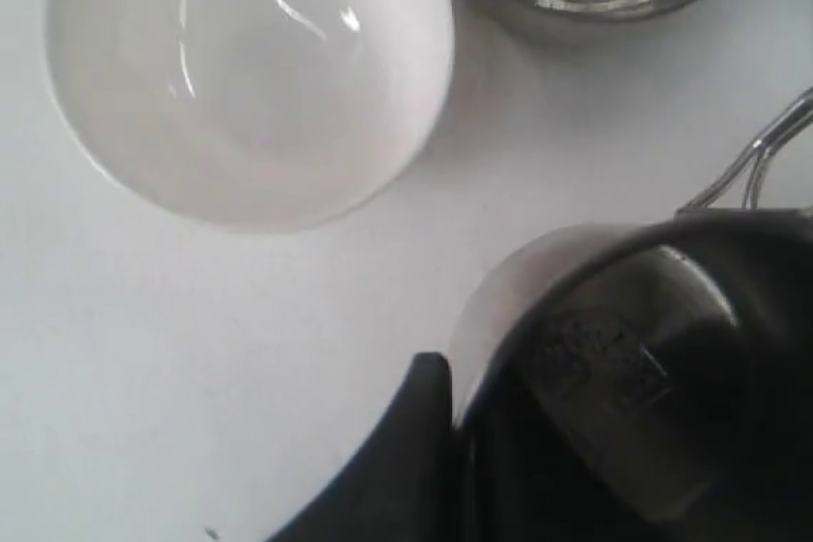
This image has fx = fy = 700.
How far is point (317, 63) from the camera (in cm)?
25.3
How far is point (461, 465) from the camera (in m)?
0.093
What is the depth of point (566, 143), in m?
0.263
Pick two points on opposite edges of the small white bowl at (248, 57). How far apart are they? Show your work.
Actual size ≈ 10.9 cm
Opposite edges: (49, 69), (451, 69)
Apparent size = 451 - 49 = 402 px
